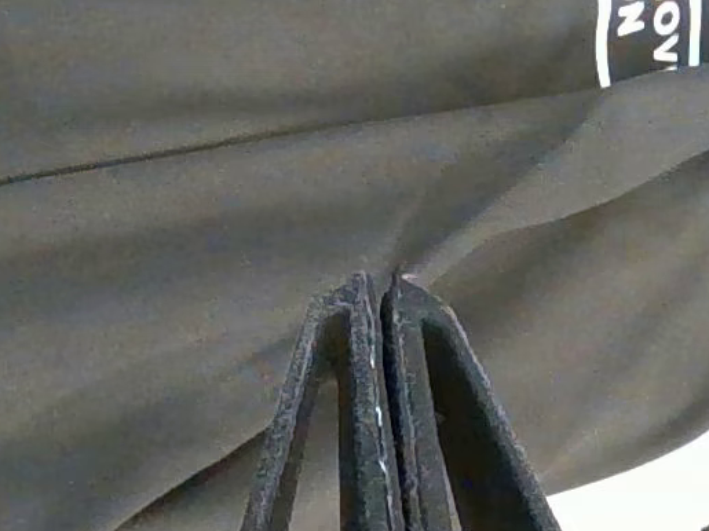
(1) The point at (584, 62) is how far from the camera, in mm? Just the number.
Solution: 209
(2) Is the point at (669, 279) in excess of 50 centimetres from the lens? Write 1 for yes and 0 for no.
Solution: 0
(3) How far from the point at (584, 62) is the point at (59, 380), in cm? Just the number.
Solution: 13.4
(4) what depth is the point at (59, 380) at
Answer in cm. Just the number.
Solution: 15.6
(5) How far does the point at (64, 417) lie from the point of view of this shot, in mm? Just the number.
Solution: 156
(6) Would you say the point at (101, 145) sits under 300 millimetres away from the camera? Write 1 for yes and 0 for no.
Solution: 1
